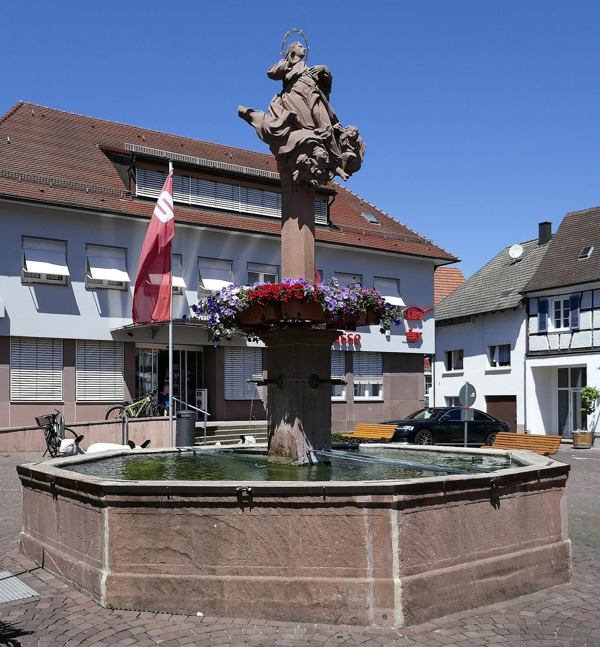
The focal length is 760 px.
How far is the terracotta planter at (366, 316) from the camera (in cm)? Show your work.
Opposite edges: (356, 321), (378, 321)
Actual span ≈ 24.8 cm
Span in pixels = 378 - 356 = 22 px
Depth = focal length · actual span / span in pixels = 760 · 24.8 / 22 = 856.7 cm
